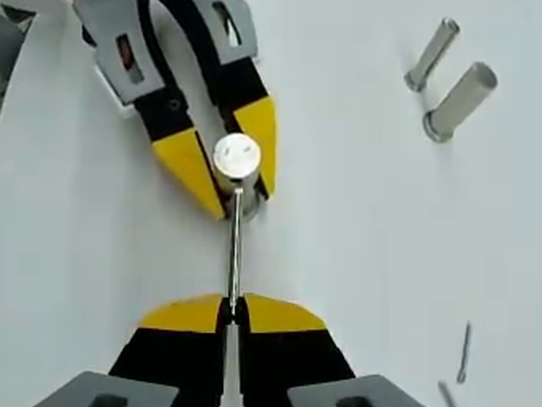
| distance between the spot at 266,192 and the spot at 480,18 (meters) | 0.302 |
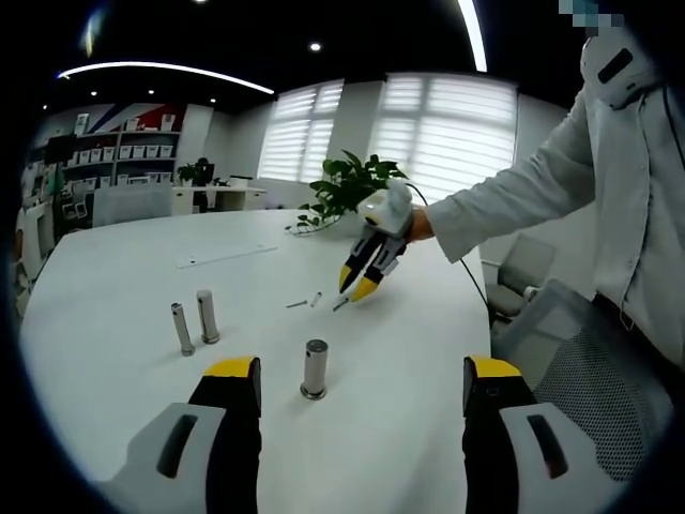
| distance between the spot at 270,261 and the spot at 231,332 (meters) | 0.277 |
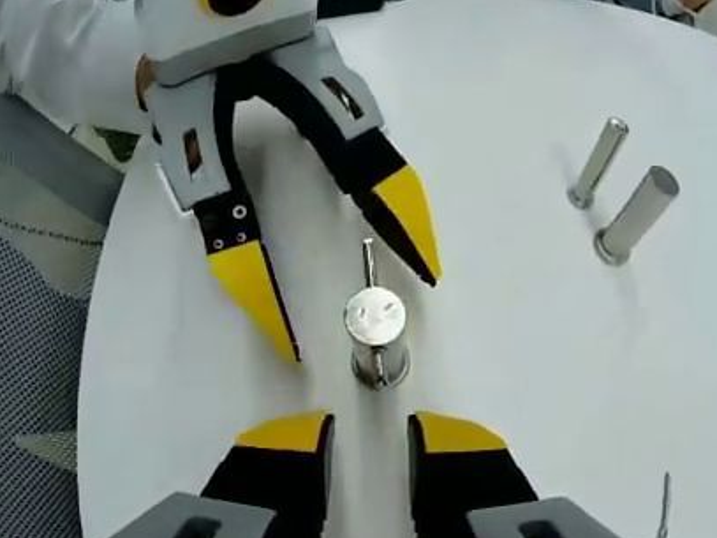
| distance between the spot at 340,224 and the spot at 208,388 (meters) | 0.114 |
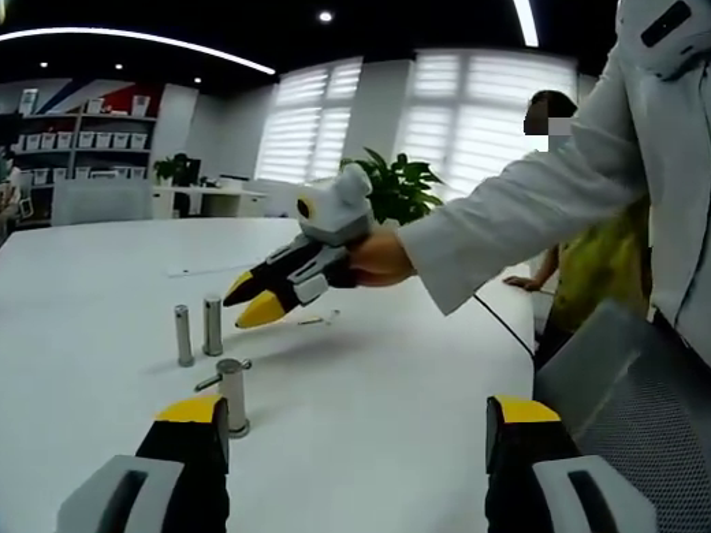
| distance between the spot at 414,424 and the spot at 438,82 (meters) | 3.005 |
